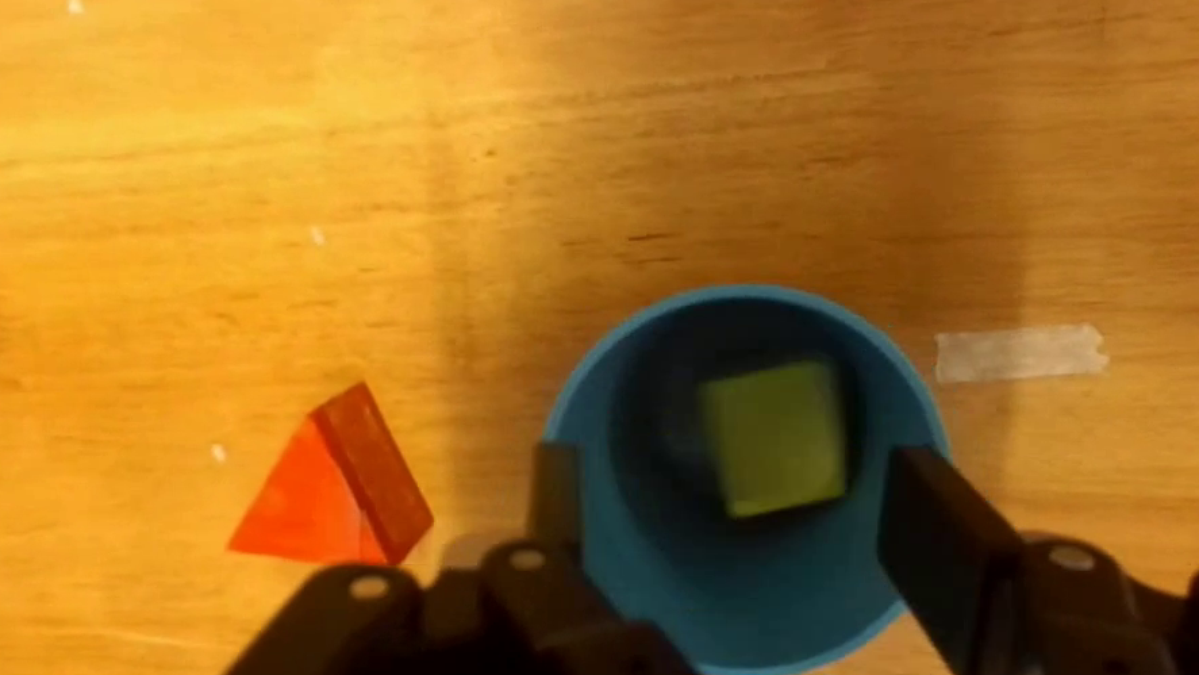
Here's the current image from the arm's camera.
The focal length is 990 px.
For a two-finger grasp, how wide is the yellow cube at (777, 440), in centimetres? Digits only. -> 3.5
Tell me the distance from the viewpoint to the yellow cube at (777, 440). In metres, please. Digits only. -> 0.250
